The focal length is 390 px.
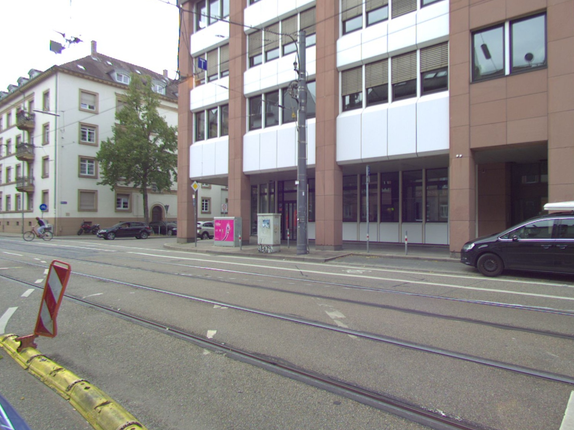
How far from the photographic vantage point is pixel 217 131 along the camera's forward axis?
88.6 feet

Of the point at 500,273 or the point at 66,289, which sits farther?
the point at 500,273

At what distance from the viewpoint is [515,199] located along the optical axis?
54.1ft

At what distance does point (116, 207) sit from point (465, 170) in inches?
1429

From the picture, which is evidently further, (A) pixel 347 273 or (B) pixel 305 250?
(B) pixel 305 250

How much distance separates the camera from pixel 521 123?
12.0 meters

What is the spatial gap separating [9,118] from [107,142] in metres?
22.1

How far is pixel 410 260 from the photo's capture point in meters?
14.0

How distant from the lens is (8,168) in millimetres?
46097

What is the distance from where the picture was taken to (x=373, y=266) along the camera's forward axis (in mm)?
12824

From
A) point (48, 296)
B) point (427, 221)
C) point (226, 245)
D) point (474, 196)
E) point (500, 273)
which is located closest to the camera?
point (48, 296)

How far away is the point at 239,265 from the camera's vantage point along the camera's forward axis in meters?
13.2

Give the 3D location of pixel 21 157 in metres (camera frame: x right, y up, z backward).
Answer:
(-26.99, 5.66, -40.46)

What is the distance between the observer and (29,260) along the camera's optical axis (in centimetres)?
1512

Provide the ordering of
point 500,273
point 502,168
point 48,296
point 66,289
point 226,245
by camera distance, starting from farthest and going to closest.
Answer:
point 226,245
point 502,168
point 500,273
point 66,289
point 48,296

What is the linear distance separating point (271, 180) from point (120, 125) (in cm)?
2202

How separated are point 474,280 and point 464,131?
5.78 meters

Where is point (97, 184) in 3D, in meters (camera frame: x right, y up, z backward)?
(-17.19, 2.73, -35.93)

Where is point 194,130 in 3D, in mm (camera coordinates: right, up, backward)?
(-5696, 5075, -24087)

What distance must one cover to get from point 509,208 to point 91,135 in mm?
37766

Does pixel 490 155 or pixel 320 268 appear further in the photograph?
pixel 490 155

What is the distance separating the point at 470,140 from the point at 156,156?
2928cm

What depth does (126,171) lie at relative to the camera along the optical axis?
1347 inches
